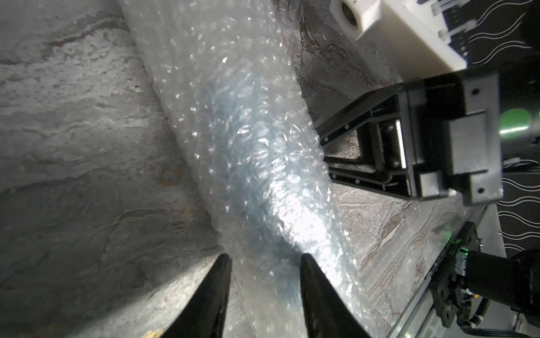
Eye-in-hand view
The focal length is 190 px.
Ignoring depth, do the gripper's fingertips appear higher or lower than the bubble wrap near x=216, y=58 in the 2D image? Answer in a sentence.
In the 2D image, the gripper's fingertips appear lower than the bubble wrap near x=216, y=58.
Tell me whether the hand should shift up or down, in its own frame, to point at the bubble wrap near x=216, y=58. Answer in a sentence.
The gripper should go up.
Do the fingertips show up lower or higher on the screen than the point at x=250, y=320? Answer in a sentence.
In the picture, the fingertips appear higher than the point at x=250, y=320.
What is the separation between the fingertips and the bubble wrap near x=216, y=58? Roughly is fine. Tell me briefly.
Around 97 mm to the bubble wrap.
